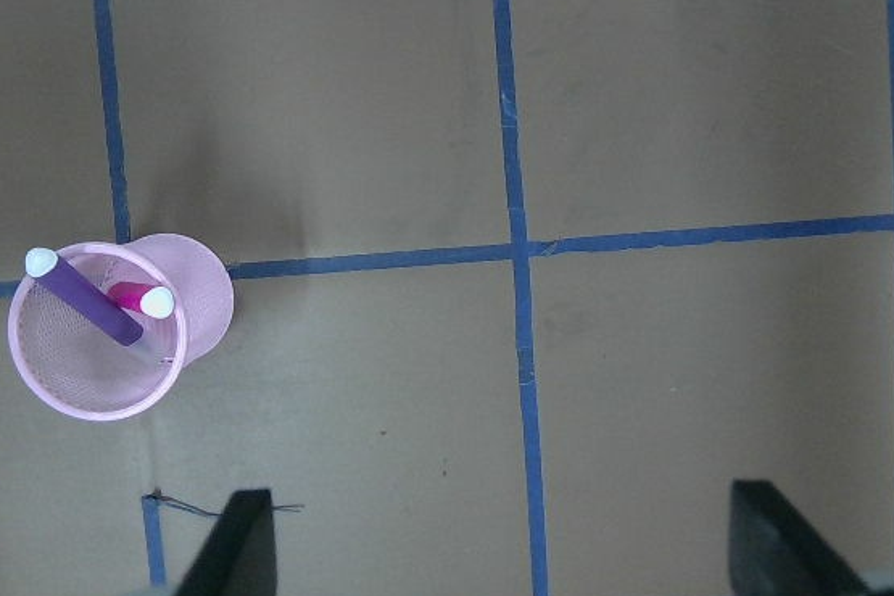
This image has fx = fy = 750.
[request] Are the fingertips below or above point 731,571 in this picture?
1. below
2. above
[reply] 2
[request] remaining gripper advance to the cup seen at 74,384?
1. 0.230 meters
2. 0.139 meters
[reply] 1
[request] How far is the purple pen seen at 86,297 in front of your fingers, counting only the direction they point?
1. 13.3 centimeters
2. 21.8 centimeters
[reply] 2
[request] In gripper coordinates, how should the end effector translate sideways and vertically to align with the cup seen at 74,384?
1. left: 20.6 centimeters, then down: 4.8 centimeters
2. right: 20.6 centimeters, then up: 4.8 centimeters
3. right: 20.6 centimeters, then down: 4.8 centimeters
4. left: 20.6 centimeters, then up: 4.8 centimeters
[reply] 1
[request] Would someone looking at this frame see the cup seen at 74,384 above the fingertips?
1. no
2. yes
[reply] 2
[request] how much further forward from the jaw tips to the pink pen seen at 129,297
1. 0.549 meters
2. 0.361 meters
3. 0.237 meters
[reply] 3
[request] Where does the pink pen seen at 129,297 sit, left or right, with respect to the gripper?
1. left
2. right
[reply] 1
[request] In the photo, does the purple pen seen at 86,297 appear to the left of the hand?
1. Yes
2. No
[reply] 1
